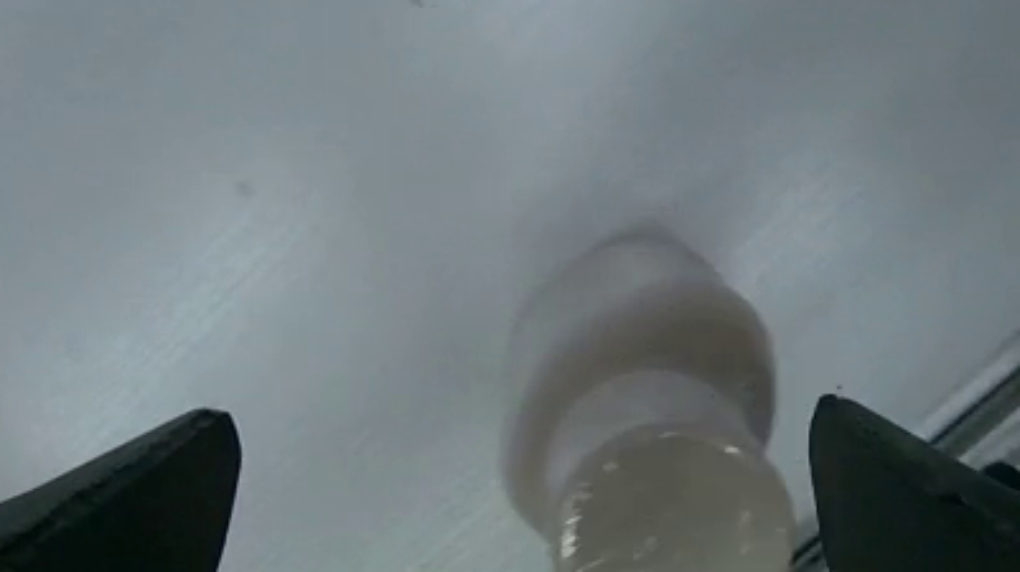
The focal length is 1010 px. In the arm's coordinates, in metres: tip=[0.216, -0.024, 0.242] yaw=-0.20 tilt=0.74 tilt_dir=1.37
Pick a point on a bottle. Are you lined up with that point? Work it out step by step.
Bottle: pixel (644, 481)
Where the gripper would land if lowered vertically: (545, 270)
Error right in the image ≈ 0.022 m
Error up in the image ≈ -0.022 m
Image right, in the arm's axes = (cos(yaw), sin(yaw)) = (cos(-0.20), sin(-0.20)) = (0.980, -0.199)
Image up, in the arm's axes = (-sin(yaw), cos(yaw)) = (0.199, 0.980)
Move = error right * image right + error up * image up = 0.022 * (0.980, -0.199) + (-0.022) * (0.199, 0.980) = (0.017, -0.026) m
Target = tip + move = (0.216, -0.024) + (0.017, -0.026) = (0.233, -0.050) m
Length of the move = sqrt(0.017^2 + (-0.026)^2) = 0.031 m
Lined up (within 0.02 m)? 0.031 >= 0.02, so no
